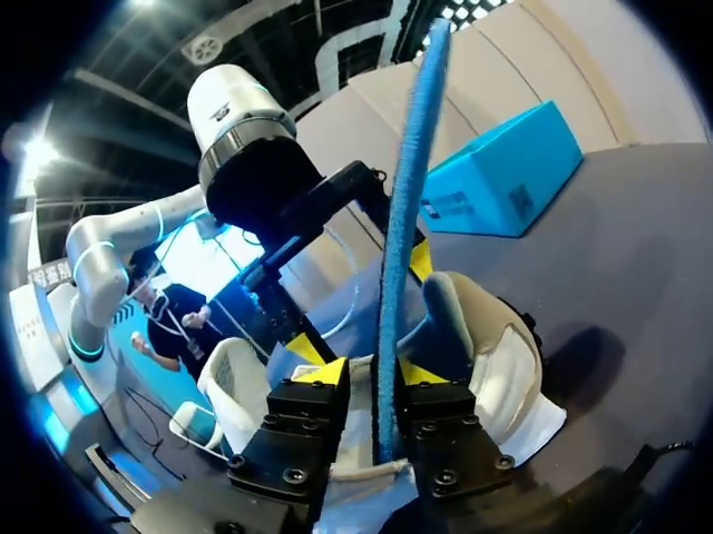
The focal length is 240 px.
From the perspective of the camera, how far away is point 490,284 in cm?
26.9

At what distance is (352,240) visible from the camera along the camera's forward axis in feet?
6.199

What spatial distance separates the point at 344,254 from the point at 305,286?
18.73 inches

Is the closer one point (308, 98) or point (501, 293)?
point (501, 293)

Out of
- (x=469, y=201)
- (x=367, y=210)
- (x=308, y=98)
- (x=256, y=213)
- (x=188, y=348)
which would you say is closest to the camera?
(x=256, y=213)

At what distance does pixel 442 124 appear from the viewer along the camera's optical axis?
64.01 inches

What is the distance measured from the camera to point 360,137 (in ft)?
5.207

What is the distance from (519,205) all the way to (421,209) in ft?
1.018

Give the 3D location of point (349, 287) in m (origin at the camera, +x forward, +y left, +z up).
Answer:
(0.774, 0.078, -0.046)

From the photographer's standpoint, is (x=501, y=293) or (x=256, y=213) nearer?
(x=256, y=213)

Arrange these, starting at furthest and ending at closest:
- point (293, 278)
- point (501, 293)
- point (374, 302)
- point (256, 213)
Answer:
point (293, 278) > point (374, 302) > point (501, 293) > point (256, 213)

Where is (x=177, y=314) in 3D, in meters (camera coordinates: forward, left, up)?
(1.002, 1.135, -0.237)

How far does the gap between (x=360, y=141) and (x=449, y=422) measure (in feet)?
6.144

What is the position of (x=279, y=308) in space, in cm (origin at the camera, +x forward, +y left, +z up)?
(16.2, 6.9, -2.6)

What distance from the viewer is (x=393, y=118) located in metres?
1.505

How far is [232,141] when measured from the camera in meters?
0.091

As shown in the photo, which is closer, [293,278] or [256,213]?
[256,213]

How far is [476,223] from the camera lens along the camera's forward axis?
38.1cm

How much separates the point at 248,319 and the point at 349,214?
1.195 m

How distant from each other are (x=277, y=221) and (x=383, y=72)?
2.140 meters

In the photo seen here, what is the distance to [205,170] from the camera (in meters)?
0.095

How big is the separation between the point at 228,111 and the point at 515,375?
27.7 cm

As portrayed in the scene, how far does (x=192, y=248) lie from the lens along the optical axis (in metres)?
1.422
